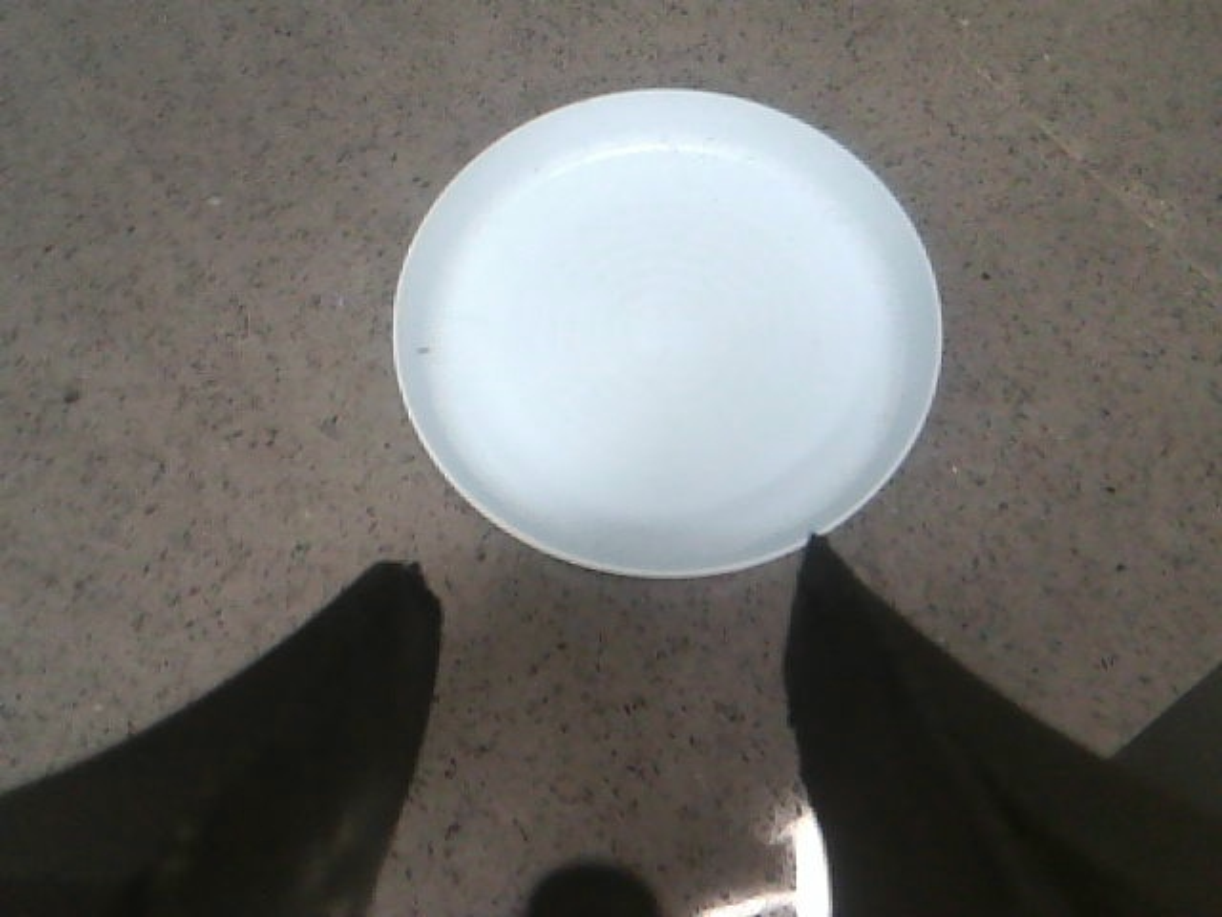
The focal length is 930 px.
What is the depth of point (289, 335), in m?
0.342
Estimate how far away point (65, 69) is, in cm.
39.1
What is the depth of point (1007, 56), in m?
0.376
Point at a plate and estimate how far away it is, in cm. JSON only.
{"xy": [669, 319], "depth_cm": 33.4}
